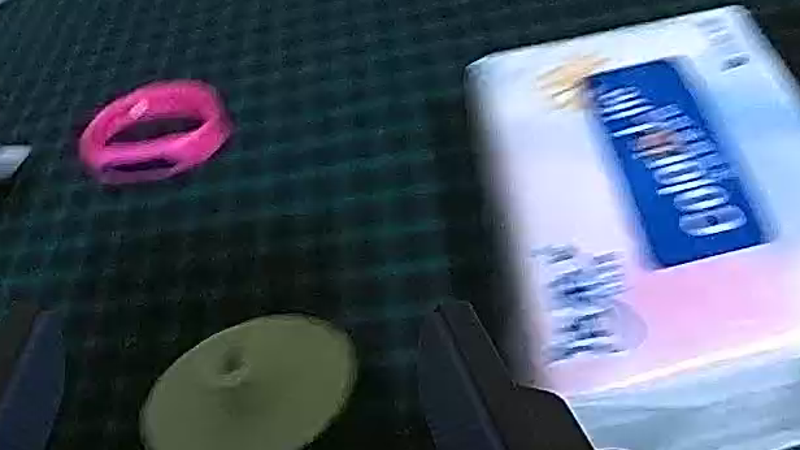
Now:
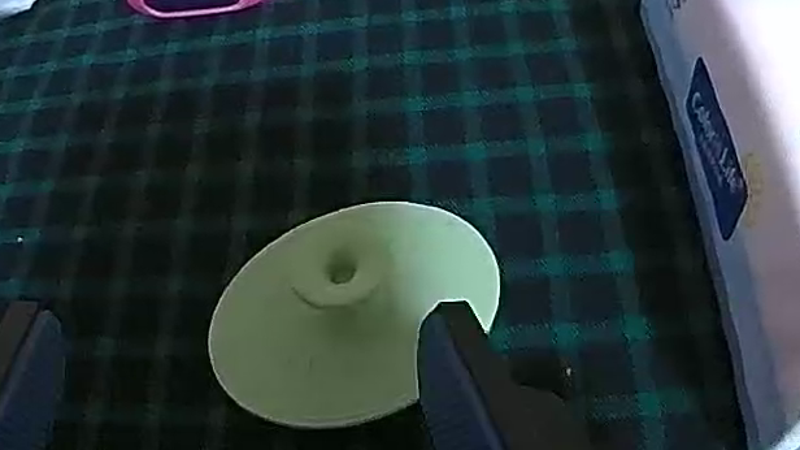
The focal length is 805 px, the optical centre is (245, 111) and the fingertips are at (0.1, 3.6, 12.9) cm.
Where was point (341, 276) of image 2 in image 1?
[235, 366]
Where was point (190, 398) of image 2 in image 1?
out of view
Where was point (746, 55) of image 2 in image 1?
[509, 197]
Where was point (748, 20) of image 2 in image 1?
[516, 169]
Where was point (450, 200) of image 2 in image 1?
[327, 313]
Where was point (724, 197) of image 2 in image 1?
[509, 300]
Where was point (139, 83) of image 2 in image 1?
[98, 233]
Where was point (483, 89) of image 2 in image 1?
[358, 227]
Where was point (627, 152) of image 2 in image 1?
[461, 270]
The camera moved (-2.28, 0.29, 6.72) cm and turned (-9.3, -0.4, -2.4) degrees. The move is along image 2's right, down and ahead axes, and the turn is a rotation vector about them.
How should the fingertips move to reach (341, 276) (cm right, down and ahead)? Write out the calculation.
In image 1: (235, 366)
Lens distortion: small
Corrected for the turn = (235, 366) rotated by (9.3, 0.4, 2.4) degrees = (233, 228)
Disparity in x = 233 - 341 = -108 px
Pixels from centre = 233 - 245 = -12 px
Depth = (focal length · move right - pixels from centre · move ahead) / disparity = (805 · (-2.28) - (-12) · 6.72) / (-108) = (-1835.4 - (-80.64)) / (-108) = -1754.76 / (-108) = 16.2 cm
Right of the camera = (x - centre x) · depth / focal length = (341 - 245) · 16.2 / 805 = 1.9 cm
Down from the camera = (y - centre y) · depth / focal length = (276 - 111) · 16.2 / 805 = 3.3 cm
From the fingertips = (right, down, depth) - fingertips = (1.9, 3.3, 16.2) - (0.1, 3.6, 12.9) = (1.8, -0.3, 3.3) cm
Between the fingers? no
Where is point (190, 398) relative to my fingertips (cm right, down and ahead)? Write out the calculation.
In image 1: out of view, so can't triangulate
Depth by eye ≈ 16.1 cm
Right of the camera ≈ -1.2 cm
Down from the camera ≈ 6.0 cm
From the fingertips = (right, down, depth) - fingertips = (-1.2, 6.0, 16.1) - (0.1, 3.6, 12.9) = (-1.3, 2.4, 3.2) cm
Between the fingers? no
